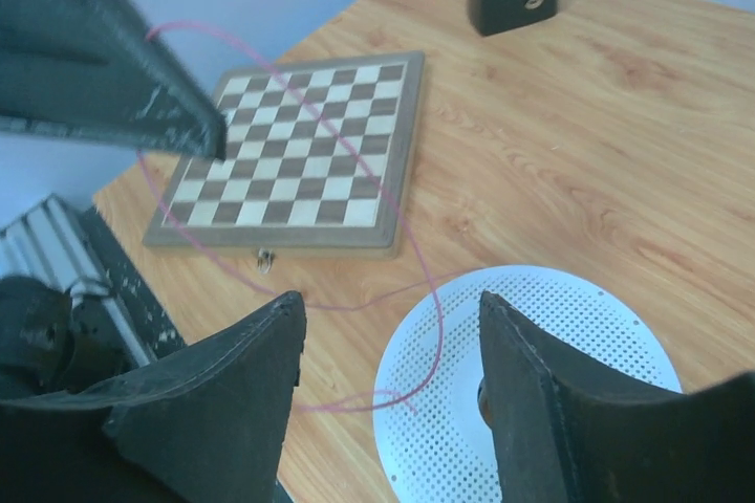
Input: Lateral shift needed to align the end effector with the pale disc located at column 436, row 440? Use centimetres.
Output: right 2.6
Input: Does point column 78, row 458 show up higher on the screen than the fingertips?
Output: no
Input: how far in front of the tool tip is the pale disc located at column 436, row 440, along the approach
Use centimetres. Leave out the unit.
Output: 0.9
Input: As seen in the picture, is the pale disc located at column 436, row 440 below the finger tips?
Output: yes
